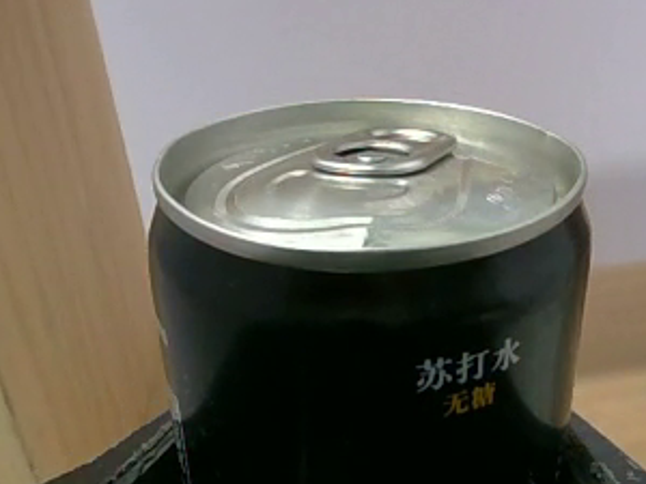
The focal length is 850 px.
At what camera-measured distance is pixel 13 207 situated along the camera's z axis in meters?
0.245

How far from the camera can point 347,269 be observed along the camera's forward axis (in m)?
0.084

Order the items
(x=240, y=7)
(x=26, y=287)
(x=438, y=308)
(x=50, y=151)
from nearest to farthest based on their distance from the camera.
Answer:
1. (x=438, y=308)
2. (x=26, y=287)
3. (x=50, y=151)
4. (x=240, y=7)

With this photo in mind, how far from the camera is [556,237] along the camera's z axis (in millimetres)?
95

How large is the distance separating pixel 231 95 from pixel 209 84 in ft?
0.048

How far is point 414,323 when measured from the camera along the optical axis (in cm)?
8.6

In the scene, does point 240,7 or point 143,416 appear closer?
point 143,416

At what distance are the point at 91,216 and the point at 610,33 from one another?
0.374 meters

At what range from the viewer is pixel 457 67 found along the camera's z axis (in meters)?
0.551

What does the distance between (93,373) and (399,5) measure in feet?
1.100

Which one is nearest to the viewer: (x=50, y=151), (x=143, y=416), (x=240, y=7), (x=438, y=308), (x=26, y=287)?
(x=438, y=308)

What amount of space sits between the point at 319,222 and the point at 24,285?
6.89 inches

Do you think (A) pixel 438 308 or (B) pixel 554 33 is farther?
(B) pixel 554 33

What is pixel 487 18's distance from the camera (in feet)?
1.774

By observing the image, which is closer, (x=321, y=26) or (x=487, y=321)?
(x=487, y=321)

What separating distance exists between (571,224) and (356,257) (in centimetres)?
3.1

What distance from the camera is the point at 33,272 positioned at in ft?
0.826

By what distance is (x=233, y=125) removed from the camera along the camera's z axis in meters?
0.116

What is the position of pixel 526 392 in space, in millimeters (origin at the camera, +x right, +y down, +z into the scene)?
(24, 18, 98)

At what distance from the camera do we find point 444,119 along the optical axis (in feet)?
0.406

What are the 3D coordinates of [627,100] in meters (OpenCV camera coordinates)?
(0.206, -0.096, 0.562)

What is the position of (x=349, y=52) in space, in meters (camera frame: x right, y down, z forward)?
(0.018, -0.119, 0.547)

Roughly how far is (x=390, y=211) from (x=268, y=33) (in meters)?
0.468
